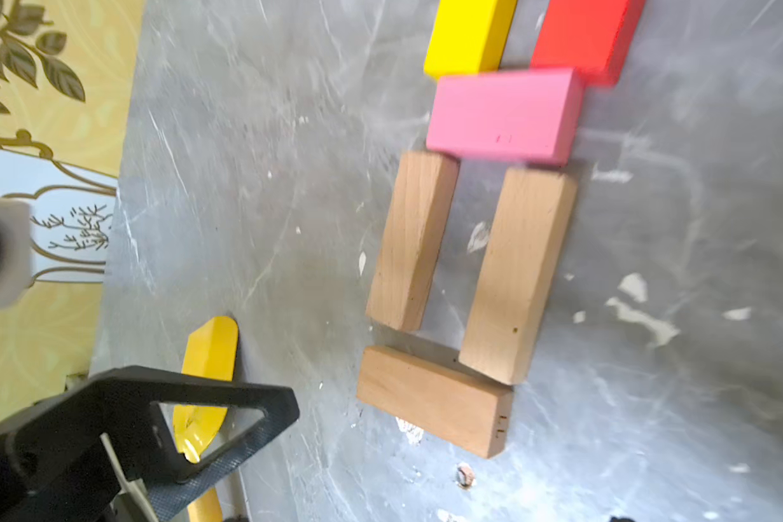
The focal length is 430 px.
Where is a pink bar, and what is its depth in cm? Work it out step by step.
Position in the image: (500, 116)
Opposite edges: (432, 108), (577, 117)
Size in pixels = √((577 - 432)² + (117 - 108)²) = 145 px
Physical size ≈ 6.0 cm
Distance from the camera = focal length × physical size / size in pixels = 430 × 6.0 / 145 = 17.8 cm
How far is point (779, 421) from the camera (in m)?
0.124
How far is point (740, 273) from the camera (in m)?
0.131
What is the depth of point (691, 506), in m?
0.136
